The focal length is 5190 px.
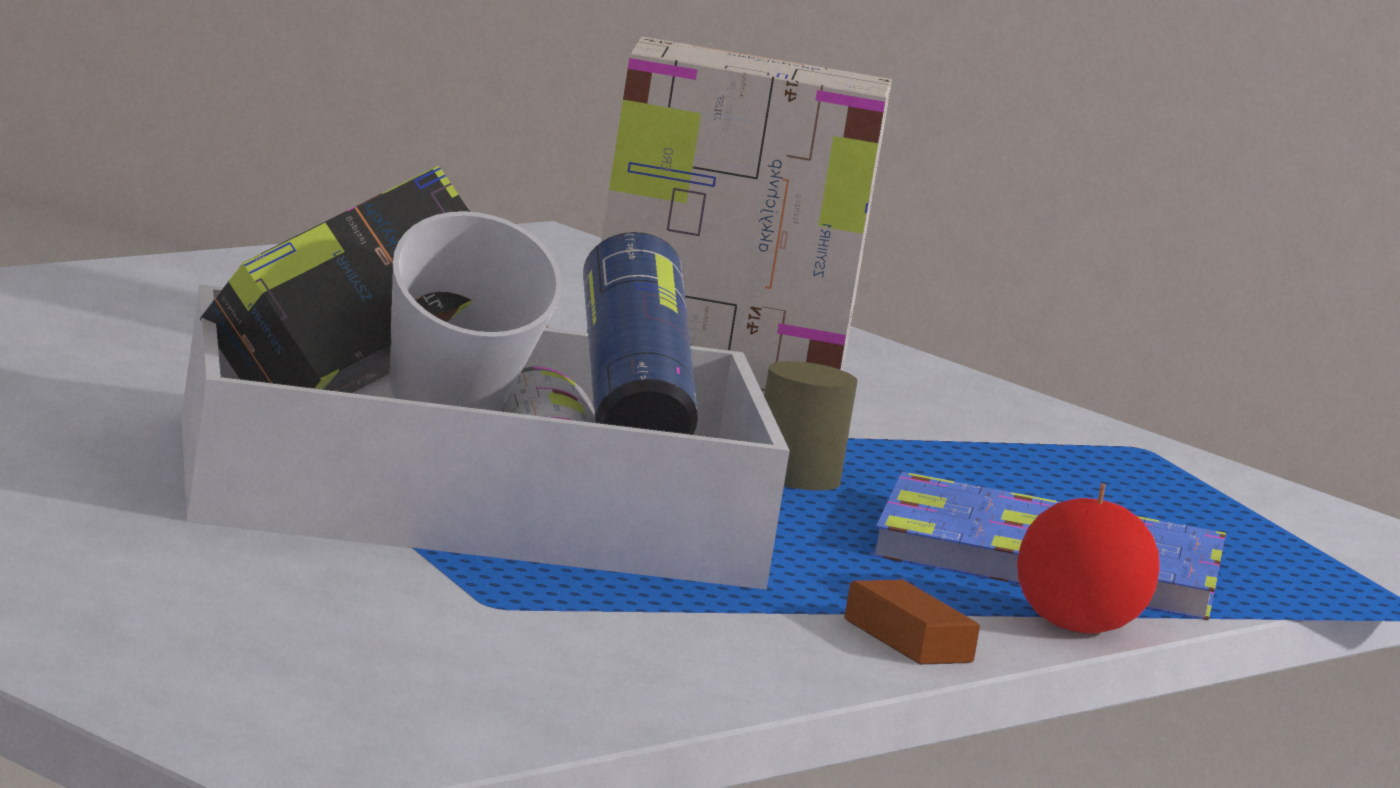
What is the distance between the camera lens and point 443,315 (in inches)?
107.22

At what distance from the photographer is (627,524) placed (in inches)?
104.78

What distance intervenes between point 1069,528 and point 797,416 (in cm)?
25.6

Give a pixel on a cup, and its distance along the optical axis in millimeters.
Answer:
(483,329), 2743 millimeters

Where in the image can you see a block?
(912, 622)

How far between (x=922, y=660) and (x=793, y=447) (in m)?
0.311

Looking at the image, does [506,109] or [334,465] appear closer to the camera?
[334,465]

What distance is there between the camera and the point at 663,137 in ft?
9.570

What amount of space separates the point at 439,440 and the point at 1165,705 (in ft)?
9.426

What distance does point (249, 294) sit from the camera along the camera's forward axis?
8.835 ft

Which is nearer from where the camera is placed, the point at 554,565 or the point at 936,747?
the point at 554,565

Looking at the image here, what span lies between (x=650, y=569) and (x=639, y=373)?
0.331ft

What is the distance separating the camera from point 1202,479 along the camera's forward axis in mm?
3048

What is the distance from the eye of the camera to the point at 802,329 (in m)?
2.935

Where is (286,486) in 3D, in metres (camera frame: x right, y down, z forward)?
(-0.210, 0.047, 2.636)

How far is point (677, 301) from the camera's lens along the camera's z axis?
2.734 meters

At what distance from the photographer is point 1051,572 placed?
2.662 metres

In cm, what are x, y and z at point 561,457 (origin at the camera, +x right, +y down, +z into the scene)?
(-7.1, 3.2, 264.8)

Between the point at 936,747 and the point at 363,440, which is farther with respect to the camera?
the point at 936,747
